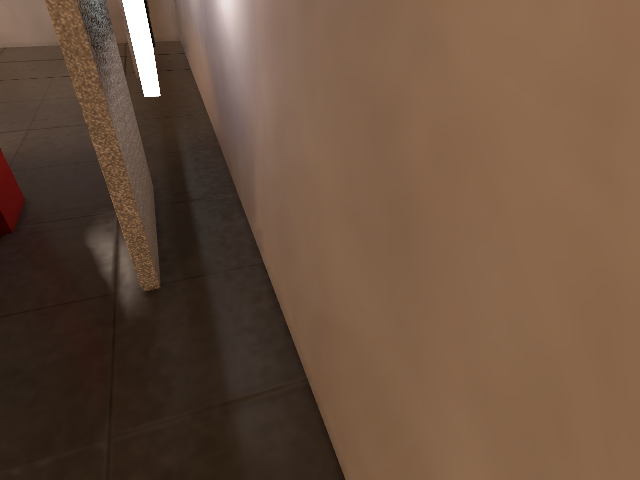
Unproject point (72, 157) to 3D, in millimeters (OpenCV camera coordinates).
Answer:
(-1506, -502, 2449)

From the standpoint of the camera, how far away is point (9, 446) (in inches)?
44.23

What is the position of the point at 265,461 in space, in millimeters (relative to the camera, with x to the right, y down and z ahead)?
(-151, 615, 1118)

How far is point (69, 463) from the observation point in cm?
109.5

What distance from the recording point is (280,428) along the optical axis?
1.19 metres

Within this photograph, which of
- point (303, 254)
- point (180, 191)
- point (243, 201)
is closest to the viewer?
point (303, 254)

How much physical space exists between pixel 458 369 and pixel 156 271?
137.1 cm

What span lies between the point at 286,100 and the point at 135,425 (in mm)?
1017

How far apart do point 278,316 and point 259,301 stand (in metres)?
0.11

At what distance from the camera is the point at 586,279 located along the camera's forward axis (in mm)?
292

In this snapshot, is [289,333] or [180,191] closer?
[289,333]

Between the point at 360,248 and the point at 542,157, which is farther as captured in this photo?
the point at 360,248

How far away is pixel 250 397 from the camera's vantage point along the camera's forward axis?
4.153ft

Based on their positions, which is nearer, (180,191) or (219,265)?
(219,265)

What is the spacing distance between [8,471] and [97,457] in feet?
0.73

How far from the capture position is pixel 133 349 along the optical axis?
138.8 cm

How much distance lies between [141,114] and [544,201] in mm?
3224

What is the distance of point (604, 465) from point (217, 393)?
1150 millimetres

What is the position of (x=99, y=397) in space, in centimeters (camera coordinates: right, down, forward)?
(-68.3, 48.8, 124.7)

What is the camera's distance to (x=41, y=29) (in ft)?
14.16

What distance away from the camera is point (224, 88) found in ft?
6.33

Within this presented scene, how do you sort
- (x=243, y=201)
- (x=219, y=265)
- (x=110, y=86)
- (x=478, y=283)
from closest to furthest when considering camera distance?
(x=478, y=283) → (x=110, y=86) → (x=219, y=265) → (x=243, y=201)

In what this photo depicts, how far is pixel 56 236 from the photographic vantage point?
6.076 feet
